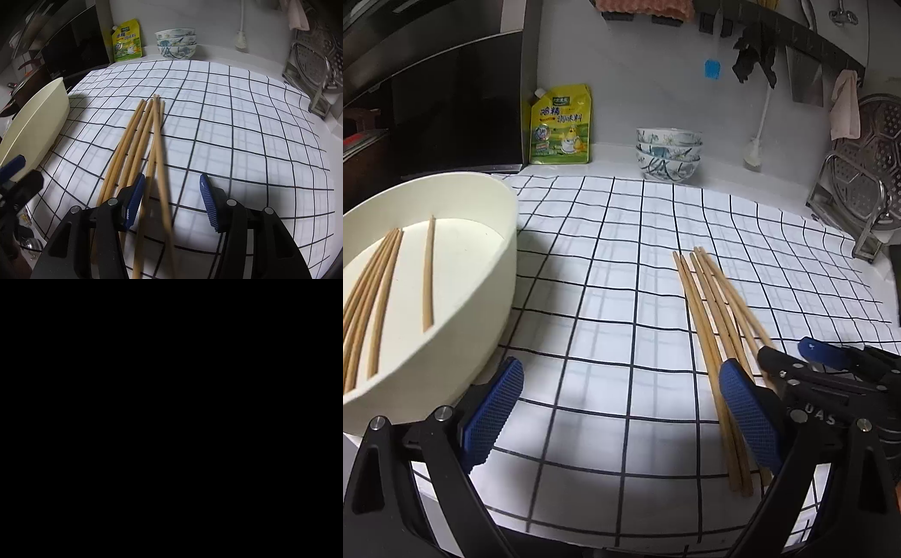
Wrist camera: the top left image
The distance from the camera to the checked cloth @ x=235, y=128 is 16.4 cm.
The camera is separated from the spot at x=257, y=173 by 12.4 cm.
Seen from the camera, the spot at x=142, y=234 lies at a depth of 9.9 cm.
